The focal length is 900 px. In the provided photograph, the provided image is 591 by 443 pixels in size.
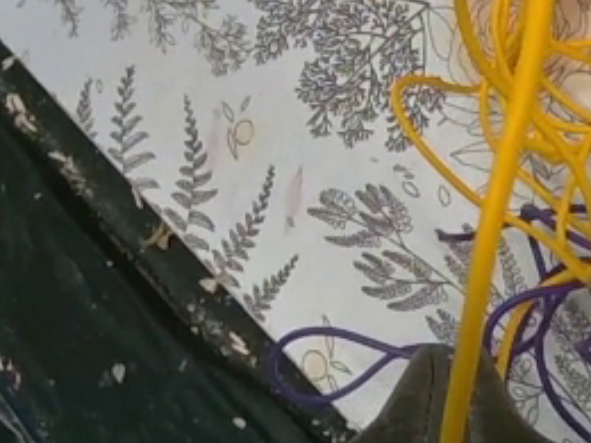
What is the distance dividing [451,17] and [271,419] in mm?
120

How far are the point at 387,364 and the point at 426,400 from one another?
0.384 ft

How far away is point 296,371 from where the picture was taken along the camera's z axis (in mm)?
249

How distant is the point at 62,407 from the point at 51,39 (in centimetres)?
12.7

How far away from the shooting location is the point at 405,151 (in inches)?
9.17

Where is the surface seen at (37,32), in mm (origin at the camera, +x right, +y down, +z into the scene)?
(-89, -66, 338)

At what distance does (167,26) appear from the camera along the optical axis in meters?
0.297

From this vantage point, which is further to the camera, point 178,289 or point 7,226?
point 7,226

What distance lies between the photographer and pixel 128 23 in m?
0.308

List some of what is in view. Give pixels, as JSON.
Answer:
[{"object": "yellow strand", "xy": [496, 151]}]

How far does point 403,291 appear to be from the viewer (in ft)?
0.746

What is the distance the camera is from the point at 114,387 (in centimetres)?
29.3

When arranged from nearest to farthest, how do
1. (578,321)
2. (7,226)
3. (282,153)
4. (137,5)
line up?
1. (578,321)
2. (282,153)
3. (137,5)
4. (7,226)

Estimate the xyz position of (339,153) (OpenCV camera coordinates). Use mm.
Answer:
(13, -18, 247)

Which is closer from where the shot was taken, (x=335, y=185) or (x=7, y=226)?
(x=335, y=185)

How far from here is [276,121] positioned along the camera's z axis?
0.262m

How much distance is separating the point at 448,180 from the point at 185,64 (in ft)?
0.342

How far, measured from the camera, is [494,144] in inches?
8.46
